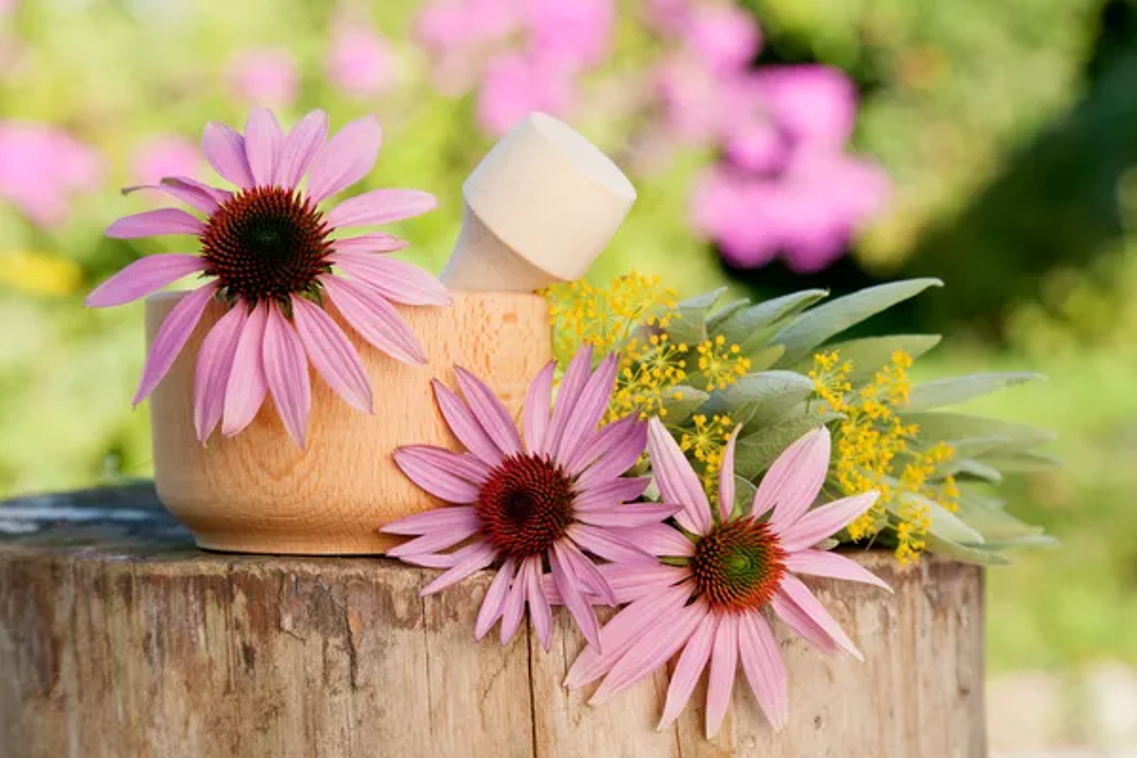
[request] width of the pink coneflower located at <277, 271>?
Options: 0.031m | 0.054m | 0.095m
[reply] 0.095m
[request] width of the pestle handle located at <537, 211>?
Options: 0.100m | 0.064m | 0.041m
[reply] 0.041m
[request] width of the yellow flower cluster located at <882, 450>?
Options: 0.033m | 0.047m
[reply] 0.033m
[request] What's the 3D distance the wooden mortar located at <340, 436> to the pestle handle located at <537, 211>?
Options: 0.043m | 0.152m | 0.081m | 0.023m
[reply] 0.081m
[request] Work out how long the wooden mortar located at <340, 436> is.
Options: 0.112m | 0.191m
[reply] 0.112m
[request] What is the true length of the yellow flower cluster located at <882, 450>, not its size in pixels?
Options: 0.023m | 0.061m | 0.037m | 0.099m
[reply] 0.061m
